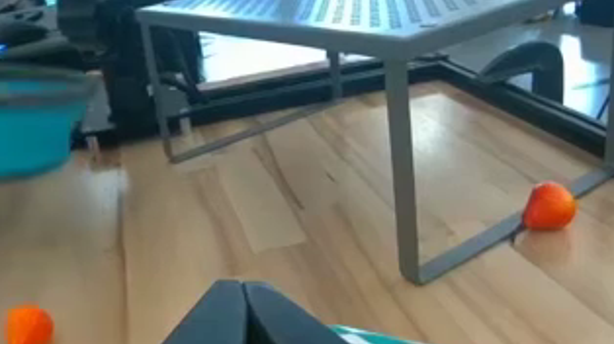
The point at [69, 16] has a depth from the camera of 64 centimeters.
Of the pair the point at [59, 16] and the point at [298, 223], the one farther out is the point at [59, 16].
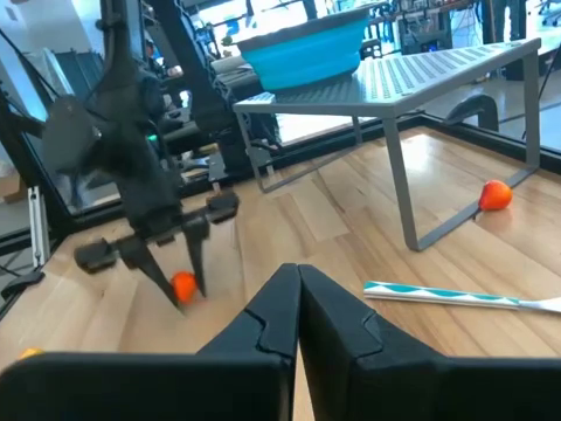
The point at [94, 114] has a depth from the camera of 37 centimeters.
Of the pair the point at [279, 30] and the point at [200, 140], the one farther out is the point at [200, 140].
